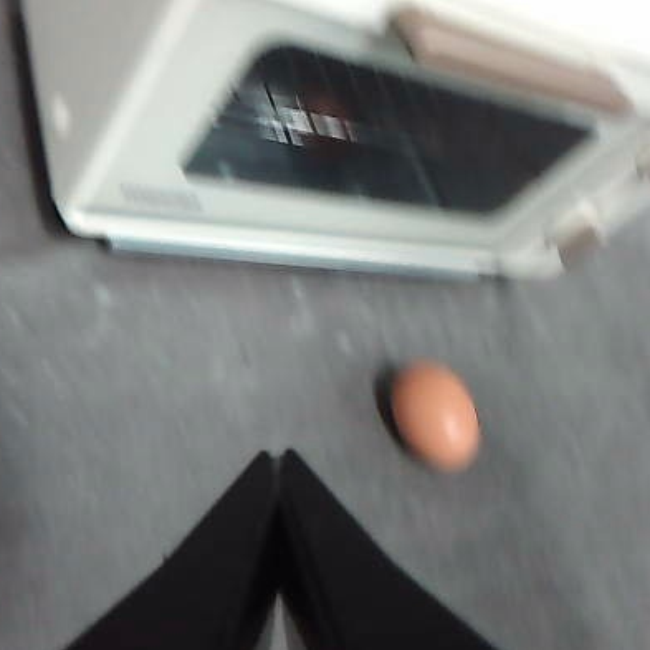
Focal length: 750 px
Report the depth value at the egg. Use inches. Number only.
16.1
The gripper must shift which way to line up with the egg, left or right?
right
